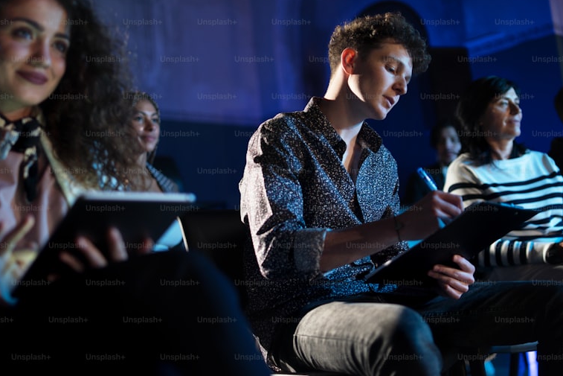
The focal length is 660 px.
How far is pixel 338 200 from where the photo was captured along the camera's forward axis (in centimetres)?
155

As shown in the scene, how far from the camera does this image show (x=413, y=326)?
1205 millimetres

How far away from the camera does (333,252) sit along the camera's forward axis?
54.8 inches

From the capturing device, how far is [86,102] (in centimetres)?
124

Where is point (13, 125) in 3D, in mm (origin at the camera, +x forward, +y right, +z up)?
(1115, -463, 108)

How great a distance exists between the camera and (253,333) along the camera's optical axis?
1534mm

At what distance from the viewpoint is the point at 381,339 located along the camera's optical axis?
119 centimetres

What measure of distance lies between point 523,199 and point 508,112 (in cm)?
35

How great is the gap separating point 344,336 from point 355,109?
671 mm

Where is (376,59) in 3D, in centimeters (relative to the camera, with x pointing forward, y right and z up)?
(172, 25, 34)

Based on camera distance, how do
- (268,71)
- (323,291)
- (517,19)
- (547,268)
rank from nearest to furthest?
1. (323,291)
2. (547,268)
3. (517,19)
4. (268,71)

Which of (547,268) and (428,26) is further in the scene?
(428,26)

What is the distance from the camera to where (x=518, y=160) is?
2.45 metres

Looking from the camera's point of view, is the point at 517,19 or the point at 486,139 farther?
the point at 517,19

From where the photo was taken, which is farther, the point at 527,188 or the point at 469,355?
the point at 527,188

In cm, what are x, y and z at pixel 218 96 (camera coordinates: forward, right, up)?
(585, -57, 82)

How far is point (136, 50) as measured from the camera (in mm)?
5268

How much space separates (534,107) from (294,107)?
7.13 feet

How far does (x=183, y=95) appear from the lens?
18.4 feet

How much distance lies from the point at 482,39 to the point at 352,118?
411cm

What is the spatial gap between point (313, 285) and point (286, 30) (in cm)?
509

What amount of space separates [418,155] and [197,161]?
6.48ft

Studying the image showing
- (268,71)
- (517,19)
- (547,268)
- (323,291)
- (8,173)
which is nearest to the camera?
(8,173)
